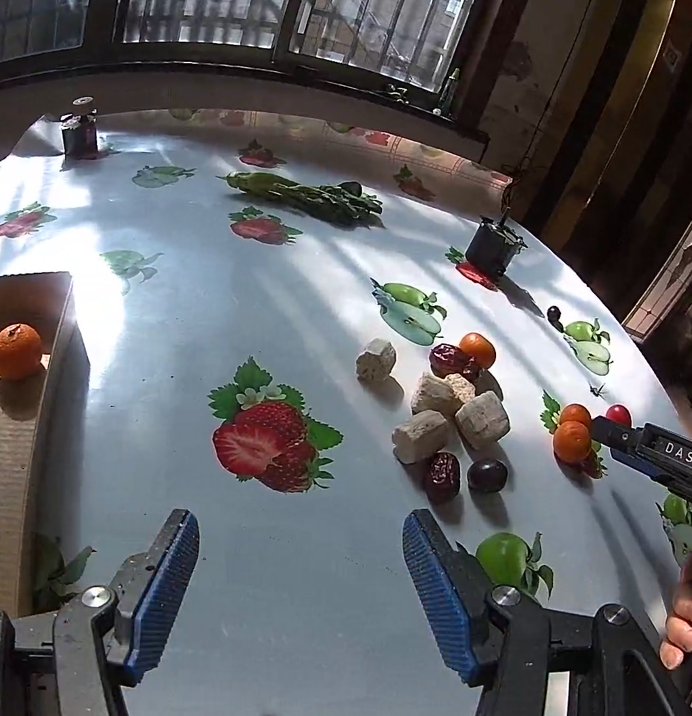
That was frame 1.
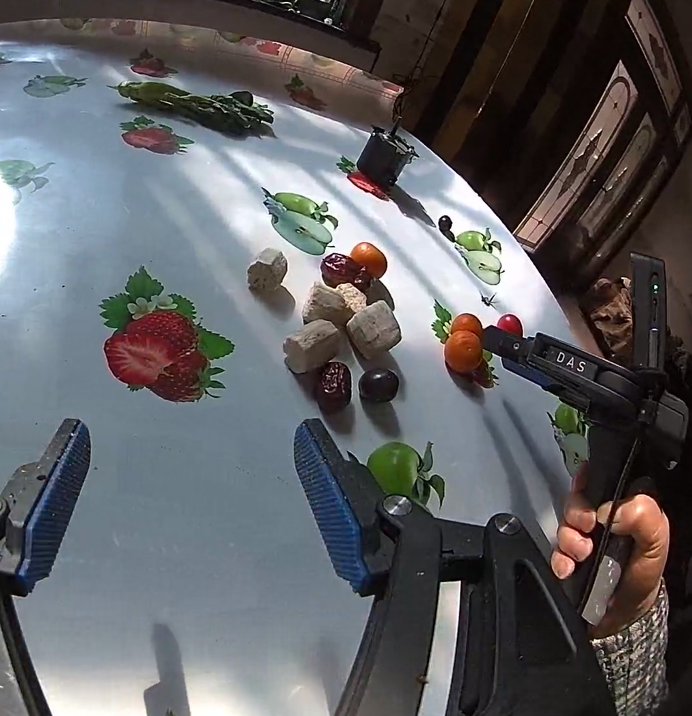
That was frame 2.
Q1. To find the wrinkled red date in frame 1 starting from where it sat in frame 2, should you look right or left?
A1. right

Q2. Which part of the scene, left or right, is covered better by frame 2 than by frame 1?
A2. right

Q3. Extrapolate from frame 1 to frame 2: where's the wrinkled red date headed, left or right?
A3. left

